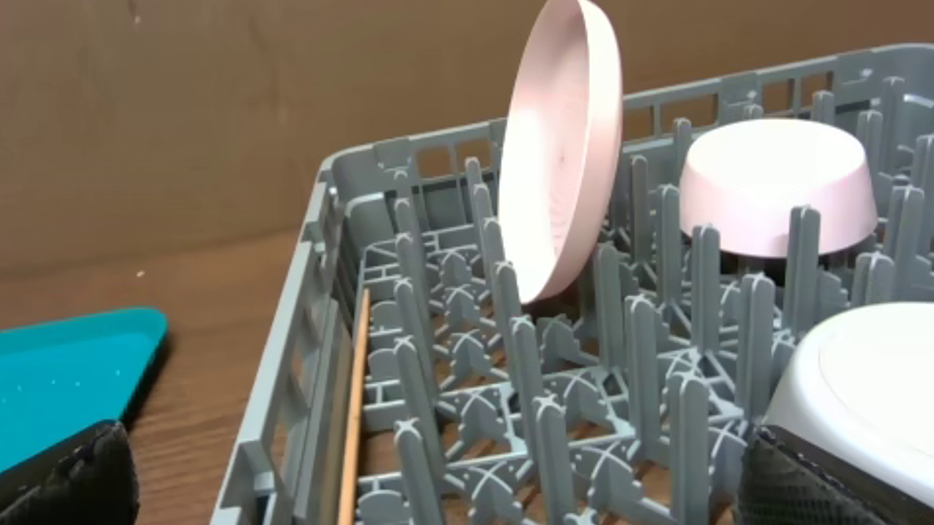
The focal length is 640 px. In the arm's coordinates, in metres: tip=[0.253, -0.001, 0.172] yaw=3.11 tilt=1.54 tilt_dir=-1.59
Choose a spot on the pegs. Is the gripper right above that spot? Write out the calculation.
Pegs: at (637, 345)
Going straight down, the gripper lands: below the picture
Gap right in the picture ≈ 0.071 m
Gap up in the picture ≈ 0.163 m
Picture right, in the arm's axes = (cos(yaw), sin(yaw)) = (cos(3.11), sin(3.11)) = (-1.000, 0.032)
Picture up, in the arm's axes = (-sin(yaw), cos(yaw)) = (-0.032, -1.000)
Move = gap right · picture right + gap up · picture up = 0.071 · (-1.000, 0.032) + 0.163 · (-0.032, -1.000) = (-0.076, -0.161) m
Target = tip + move = (0.253, -0.001) + (-0.076, -0.161) = (0.177, -0.162) m
Distance to move = √((-0.076)² + (-0.161)²) = 0.178 m
Lined up (within 0.02 m)? 0.178 ≥ 0.02, so no
